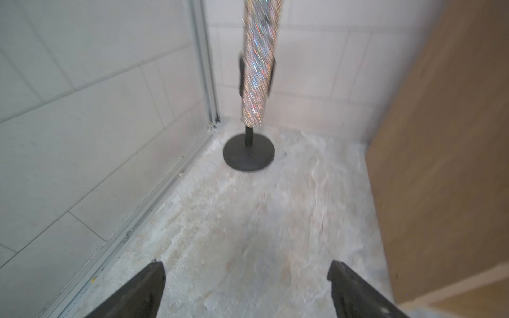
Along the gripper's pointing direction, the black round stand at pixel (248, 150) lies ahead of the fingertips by 28 centimeters.
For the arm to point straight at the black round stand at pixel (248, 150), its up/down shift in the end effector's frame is 6 centimeters down.
